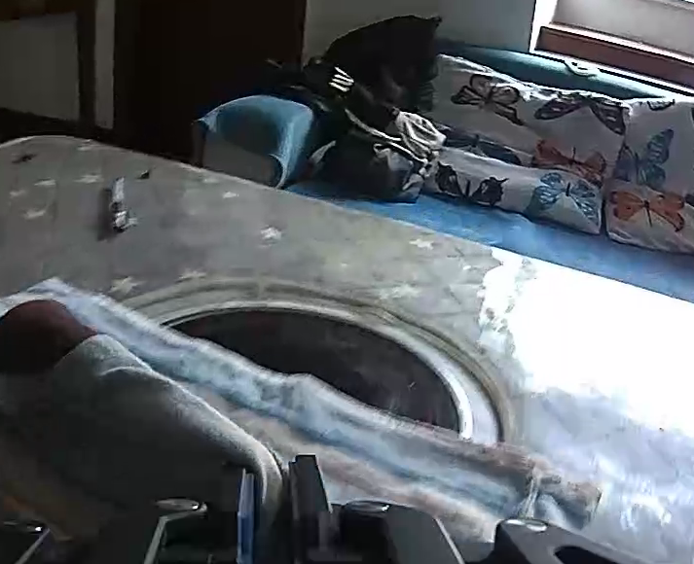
depth of the spot at [371, 305]
Give it in centimetres. Just the number.
58.7
camera to the spot at [613, 437] longer than camera to the spot at [436, 283]? (yes/no)
No
the depth at the spot at [99, 138]? Give it in centimetres. Just the number.
304.9
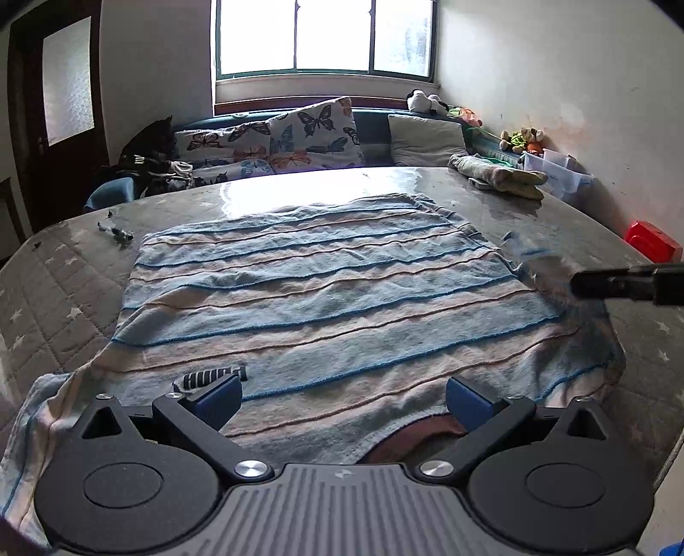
depth of the spot at [175, 208]
Give it in centimetres. Just the number.
45.1
camera to the spot at [116, 206] longer than camera to the spot at [595, 250]? (yes/no)
Yes
the depth at the spot at [533, 63]? Give it in centimetres. Just the number.
143.7
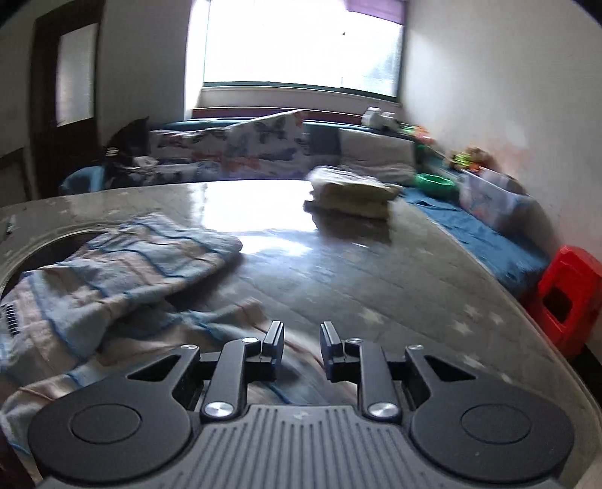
depth of the spot at [352, 470]
Give it in centimetres. Just the number.
3.8
camera to the spot at [415, 193] longer than camera to the spot at [516, 203]? (yes/no)
Yes
the depth at the spot at [250, 240]? Give it in centimetres. Just the number.
36.1
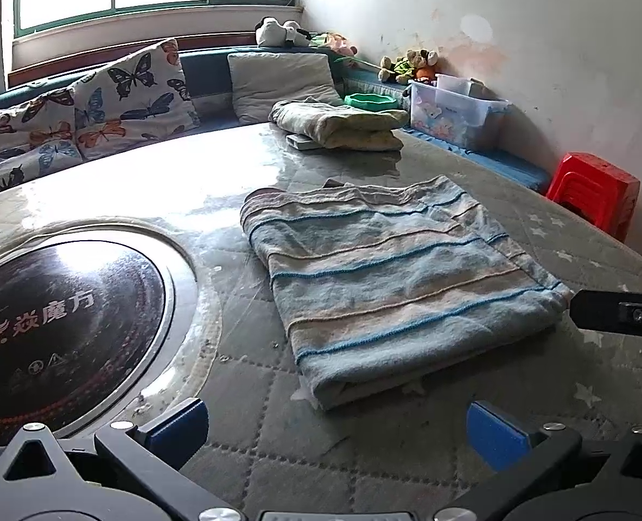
depth of the spot at [623, 447]
Give it in centimetres. Just the number.
6.5
camera to the spot at [279, 308] longer than camera to the spot at [458, 99]? (yes/no)
No
the depth at the spot at [186, 129]? Give it in centimetres. Just the number.
177.0
